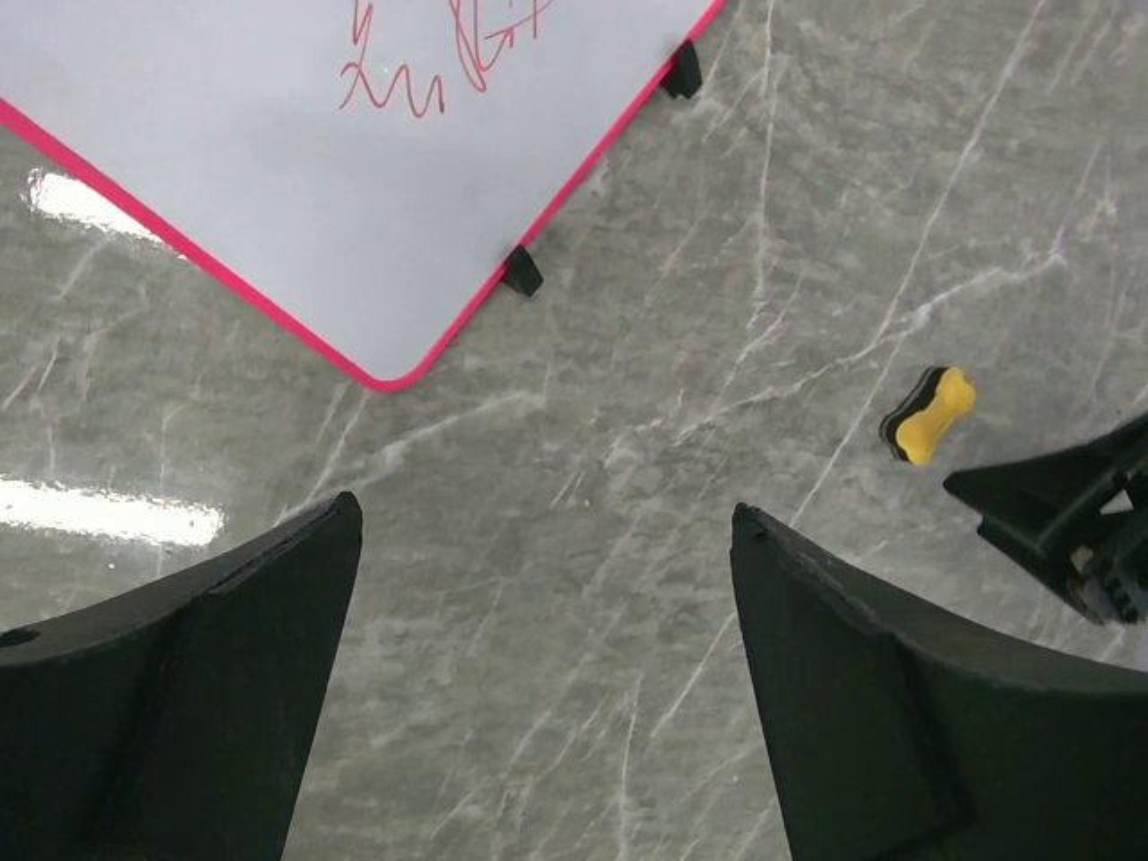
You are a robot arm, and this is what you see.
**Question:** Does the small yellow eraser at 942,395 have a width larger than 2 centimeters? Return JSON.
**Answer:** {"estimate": true}

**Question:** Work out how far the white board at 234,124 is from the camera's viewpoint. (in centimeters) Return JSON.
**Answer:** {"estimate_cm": 23.7}

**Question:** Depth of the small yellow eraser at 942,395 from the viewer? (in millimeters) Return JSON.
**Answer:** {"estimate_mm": 496}

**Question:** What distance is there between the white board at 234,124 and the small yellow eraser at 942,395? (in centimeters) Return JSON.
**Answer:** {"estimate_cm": 46.5}

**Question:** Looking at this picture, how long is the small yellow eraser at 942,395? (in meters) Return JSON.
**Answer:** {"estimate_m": 0.077}

